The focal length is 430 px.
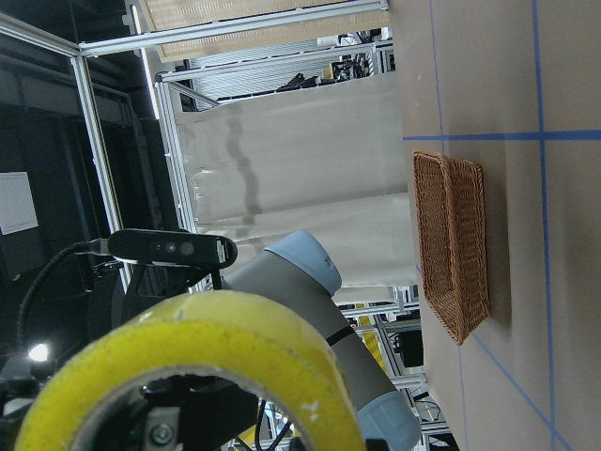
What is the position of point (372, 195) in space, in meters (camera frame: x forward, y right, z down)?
(1.841, 0.304, -0.119)

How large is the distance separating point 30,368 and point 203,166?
1724 mm

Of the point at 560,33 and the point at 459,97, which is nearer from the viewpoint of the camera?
the point at 560,33

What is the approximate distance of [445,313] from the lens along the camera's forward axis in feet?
2.775

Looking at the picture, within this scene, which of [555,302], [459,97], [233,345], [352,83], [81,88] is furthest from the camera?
[352,83]

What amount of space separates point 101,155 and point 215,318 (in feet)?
4.367

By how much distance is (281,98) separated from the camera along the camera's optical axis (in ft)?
6.011

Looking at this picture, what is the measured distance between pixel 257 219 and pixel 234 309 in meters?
1.806

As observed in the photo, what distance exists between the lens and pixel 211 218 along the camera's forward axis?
1943 millimetres

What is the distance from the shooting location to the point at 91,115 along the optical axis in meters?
1.266

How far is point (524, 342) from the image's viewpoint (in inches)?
25.04

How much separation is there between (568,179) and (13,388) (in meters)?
0.528

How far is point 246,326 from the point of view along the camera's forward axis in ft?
0.377

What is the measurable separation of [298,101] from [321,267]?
1.488 meters

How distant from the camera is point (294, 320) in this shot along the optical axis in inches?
5.26

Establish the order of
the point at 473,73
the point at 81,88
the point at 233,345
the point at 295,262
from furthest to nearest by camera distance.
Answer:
the point at 81,88, the point at 473,73, the point at 295,262, the point at 233,345

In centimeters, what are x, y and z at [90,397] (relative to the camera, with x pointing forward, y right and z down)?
(11.4, -5.6, 4.6)

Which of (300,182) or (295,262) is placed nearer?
(295,262)

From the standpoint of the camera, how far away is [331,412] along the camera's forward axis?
112 mm

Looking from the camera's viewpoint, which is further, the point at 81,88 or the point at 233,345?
the point at 81,88

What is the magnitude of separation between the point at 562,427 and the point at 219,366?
23.92 inches

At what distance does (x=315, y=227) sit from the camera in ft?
6.214

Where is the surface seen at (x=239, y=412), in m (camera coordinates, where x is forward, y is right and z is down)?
(0.218, -0.031, 0.094)
